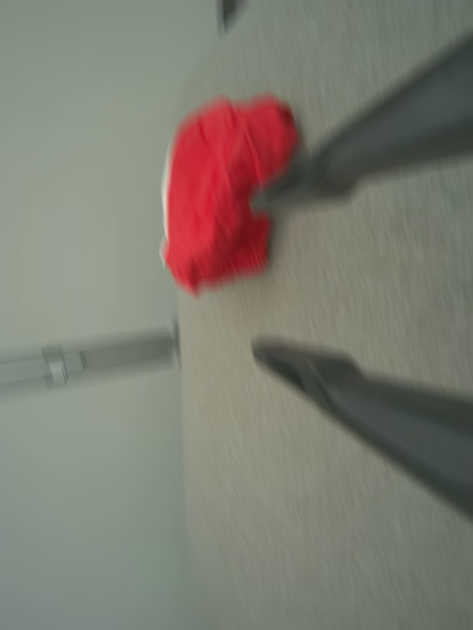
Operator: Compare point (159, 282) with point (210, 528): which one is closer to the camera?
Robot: Point (210, 528)
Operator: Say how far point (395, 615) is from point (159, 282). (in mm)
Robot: 625 mm
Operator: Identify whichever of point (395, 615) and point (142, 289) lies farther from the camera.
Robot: Point (142, 289)
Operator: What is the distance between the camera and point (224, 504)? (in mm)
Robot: 347 mm
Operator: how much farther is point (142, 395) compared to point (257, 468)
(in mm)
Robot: 401 mm
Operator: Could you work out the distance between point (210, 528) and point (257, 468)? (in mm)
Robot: 144 mm
